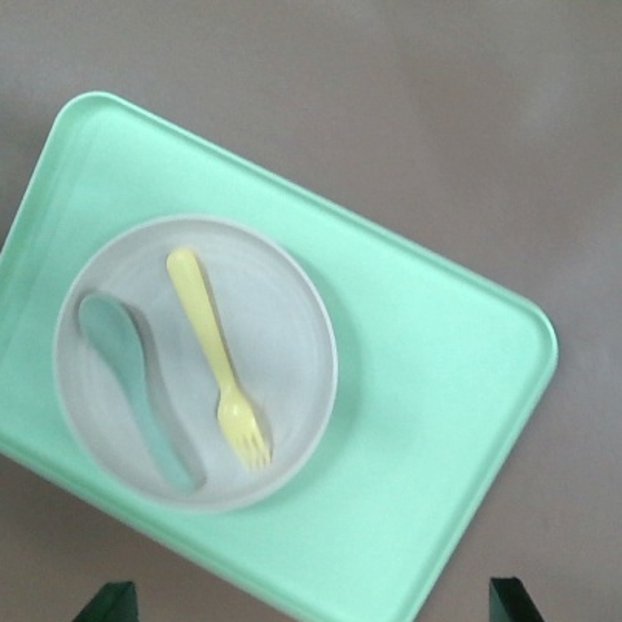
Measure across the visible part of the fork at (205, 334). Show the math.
True span ≈ 16.0 cm
Edge pixels: (173, 250), (257, 468)
Span in the image = √((257 - 173)² + (468 - 250)²) = 234 px
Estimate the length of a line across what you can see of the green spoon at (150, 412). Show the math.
True span ≈ 15.0 cm
Edge pixels: (91, 293), (189, 489)
Span in the image = √((189 - 91)² + (489 - 293)²) = 219 px
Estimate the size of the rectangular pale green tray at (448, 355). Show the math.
True span ≈ 37.6 cm
Edge pixels: (5, 246), (482, 497)
Span in the image = √((482 - 5)² + (497 - 246)²) = 539 px
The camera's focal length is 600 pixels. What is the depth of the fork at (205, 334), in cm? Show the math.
Distance = focal length × true span / span in the image = 600 × 16.0 / 234 = 41.0 cm
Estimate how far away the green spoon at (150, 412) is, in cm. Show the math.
Distance = focal length × true span / span in the image = 600 × 15.0 / 219 = 41.1 cm
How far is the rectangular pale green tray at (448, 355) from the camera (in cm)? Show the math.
Distance = focal length × true span / span in the image = 600 × 37.6 / 539 = 41.9 cm
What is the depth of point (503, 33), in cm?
37.8
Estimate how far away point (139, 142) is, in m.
0.41
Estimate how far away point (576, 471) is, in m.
0.40
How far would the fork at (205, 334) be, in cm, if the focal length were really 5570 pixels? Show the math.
Distance = focal length × true span / span in the image = 5570 × 16.0 / 234 = 380.9 cm
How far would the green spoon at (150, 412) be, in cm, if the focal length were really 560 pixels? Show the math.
Distance = focal length × true span / span in the image = 560 × 15.0 / 219 = 38.4 cm
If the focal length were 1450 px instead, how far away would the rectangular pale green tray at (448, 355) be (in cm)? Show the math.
Distance = focal length × true span / span in the image = 1450 × 37.6 / 539 = 101.2 cm
